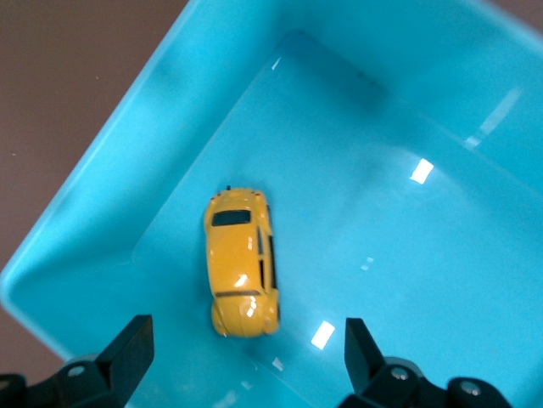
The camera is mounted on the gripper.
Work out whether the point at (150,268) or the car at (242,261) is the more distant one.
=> The point at (150,268)
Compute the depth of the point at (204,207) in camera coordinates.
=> About 0.250 m
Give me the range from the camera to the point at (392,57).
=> About 0.201 m
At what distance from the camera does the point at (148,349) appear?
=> About 0.144 m
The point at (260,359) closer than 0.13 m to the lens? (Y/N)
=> N
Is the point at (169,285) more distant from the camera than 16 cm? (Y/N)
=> Y
